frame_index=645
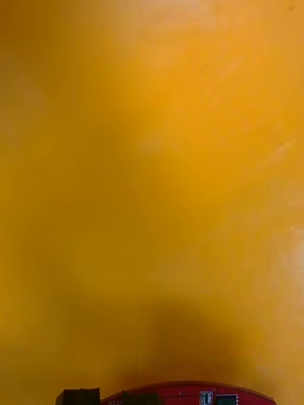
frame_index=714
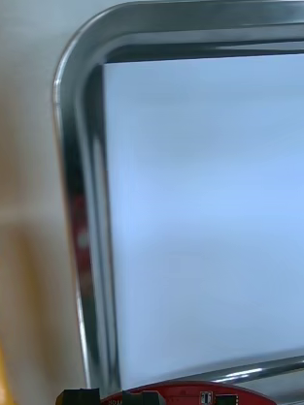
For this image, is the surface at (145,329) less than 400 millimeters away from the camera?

Yes

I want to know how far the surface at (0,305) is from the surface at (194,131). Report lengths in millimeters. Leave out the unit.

154

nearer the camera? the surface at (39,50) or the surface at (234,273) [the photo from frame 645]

surface at (39,50)

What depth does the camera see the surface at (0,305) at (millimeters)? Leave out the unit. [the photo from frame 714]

223

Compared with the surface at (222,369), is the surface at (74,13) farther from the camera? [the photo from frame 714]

No

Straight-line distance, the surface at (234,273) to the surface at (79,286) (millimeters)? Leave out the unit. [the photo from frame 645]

47

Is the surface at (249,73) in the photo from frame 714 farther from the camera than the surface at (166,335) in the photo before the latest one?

Yes

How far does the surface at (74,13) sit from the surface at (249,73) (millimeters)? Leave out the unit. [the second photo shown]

96

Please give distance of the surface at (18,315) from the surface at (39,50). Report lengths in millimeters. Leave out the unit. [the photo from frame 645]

80

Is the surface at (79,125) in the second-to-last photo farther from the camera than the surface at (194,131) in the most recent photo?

No

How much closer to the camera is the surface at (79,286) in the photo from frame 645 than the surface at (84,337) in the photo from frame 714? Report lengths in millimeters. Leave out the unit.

94

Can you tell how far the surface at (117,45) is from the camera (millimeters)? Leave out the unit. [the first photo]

89

